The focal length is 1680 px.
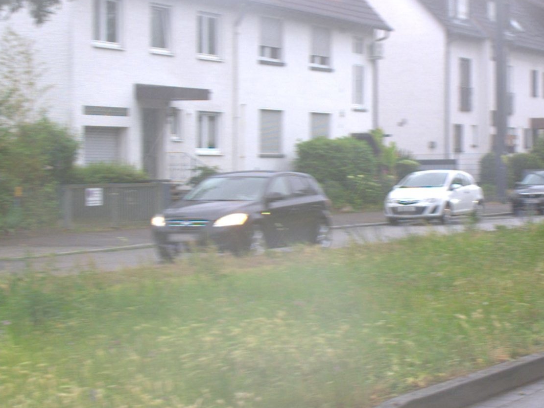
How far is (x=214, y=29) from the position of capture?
49.2 metres

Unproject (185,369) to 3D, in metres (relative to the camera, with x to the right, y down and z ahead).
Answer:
(-0.48, 0.90, 9.23)

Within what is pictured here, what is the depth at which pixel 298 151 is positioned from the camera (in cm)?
5409

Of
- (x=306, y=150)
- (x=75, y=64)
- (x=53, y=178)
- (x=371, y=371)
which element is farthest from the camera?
(x=306, y=150)

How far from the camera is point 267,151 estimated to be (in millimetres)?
51956

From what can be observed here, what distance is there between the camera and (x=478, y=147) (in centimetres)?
6985

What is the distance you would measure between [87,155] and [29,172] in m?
5.43

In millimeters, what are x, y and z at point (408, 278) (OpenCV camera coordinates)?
(1368, 741, 16872)

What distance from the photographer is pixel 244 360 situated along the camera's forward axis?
10.1 metres

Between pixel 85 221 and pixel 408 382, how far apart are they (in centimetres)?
2758

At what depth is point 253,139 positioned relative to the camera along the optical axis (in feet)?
167

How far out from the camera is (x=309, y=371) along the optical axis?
32.3ft

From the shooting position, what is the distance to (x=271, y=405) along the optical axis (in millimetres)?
8550

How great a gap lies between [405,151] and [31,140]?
23144 mm

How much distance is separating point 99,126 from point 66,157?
298 centimetres

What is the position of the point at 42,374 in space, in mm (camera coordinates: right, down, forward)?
(-1367, 1010, 10001)

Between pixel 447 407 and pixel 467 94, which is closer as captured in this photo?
pixel 447 407

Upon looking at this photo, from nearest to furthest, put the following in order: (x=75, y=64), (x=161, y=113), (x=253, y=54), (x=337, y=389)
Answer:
(x=337, y=389), (x=75, y=64), (x=161, y=113), (x=253, y=54)

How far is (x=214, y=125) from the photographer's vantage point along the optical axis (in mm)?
49060

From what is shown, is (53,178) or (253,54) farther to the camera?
(253,54)

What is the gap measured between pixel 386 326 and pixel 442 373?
1760mm

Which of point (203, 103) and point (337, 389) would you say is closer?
point (337, 389)

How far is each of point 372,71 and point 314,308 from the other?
47.8 m
